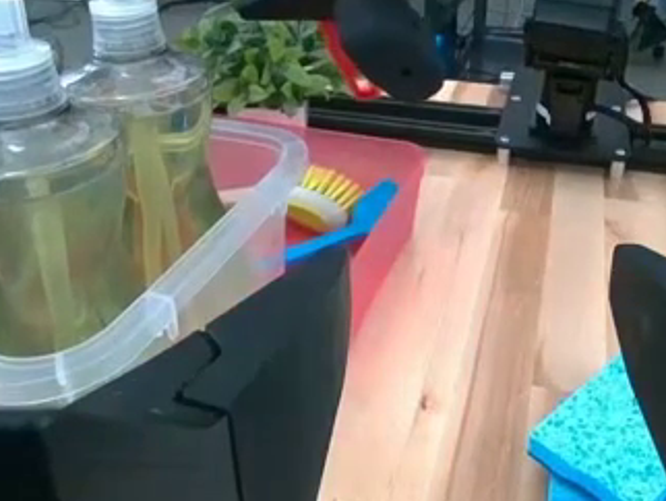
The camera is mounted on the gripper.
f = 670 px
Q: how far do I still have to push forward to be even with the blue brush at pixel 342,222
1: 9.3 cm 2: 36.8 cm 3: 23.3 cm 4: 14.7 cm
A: 2
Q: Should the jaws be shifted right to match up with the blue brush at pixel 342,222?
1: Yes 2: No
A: 2
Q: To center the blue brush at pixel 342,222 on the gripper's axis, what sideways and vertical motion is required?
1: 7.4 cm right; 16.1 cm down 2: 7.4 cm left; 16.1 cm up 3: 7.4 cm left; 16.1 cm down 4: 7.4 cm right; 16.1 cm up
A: 3
